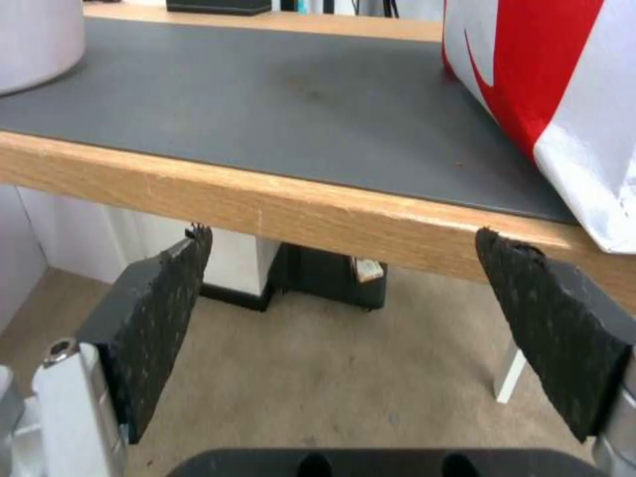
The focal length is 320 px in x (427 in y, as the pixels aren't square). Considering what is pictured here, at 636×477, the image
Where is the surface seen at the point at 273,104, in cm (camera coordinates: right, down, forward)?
(-4.0, -9.2, 29.0)

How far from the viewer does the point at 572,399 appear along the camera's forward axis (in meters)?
0.083

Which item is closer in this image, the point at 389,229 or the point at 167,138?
the point at 389,229

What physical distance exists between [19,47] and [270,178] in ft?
0.834

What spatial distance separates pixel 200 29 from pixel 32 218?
3.906ft

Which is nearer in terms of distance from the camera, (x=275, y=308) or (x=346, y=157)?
(x=346, y=157)

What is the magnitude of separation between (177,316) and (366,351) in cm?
104.8

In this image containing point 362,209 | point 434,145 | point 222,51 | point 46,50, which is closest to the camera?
point 362,209

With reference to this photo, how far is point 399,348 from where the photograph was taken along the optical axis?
1104mm

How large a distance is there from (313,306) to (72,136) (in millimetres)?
1029

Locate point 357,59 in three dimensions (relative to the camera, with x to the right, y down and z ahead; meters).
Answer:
(0.050, -0.174, 0.413)

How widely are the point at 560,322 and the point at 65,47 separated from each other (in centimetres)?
40.2

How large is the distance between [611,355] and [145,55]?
477 mm

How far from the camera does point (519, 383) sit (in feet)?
3.403

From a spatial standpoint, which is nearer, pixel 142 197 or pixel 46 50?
pixel 142 197

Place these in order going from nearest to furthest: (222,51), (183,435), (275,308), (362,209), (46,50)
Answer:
(362,209), (46,50), (222,51), (183,435), (275,308)

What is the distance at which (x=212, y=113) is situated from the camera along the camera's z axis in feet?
0.894

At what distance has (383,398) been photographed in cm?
97.9

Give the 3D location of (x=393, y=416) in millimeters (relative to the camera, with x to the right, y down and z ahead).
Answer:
(221, 388, 945)

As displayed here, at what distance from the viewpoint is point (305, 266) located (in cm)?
127.8

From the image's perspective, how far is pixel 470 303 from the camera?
1265mm

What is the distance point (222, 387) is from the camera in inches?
39.54

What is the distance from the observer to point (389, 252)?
0.189 meters
